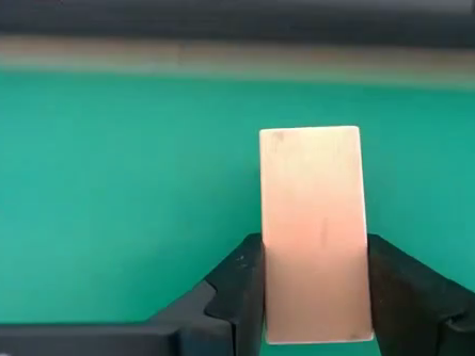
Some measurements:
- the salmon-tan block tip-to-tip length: 0.06 m
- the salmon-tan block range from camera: 0.10 m
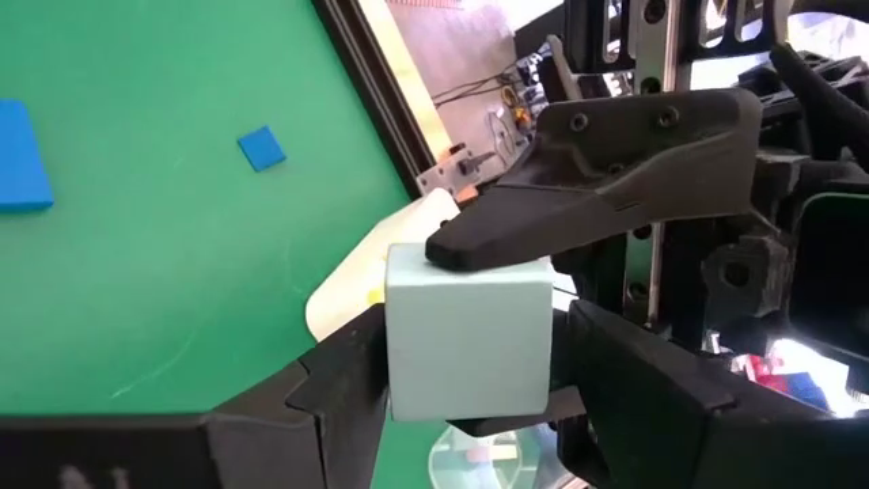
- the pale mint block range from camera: 0.08 m
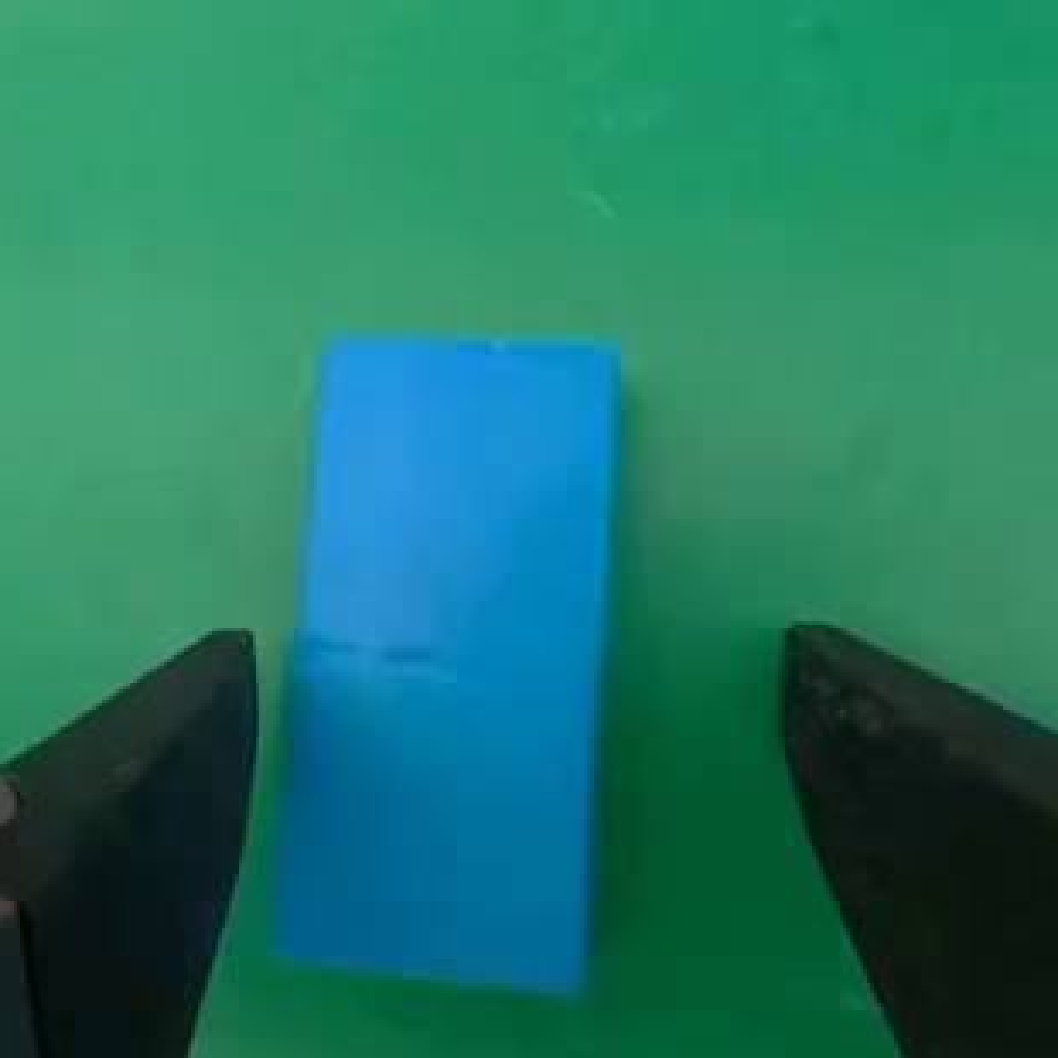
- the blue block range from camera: 0.10 m
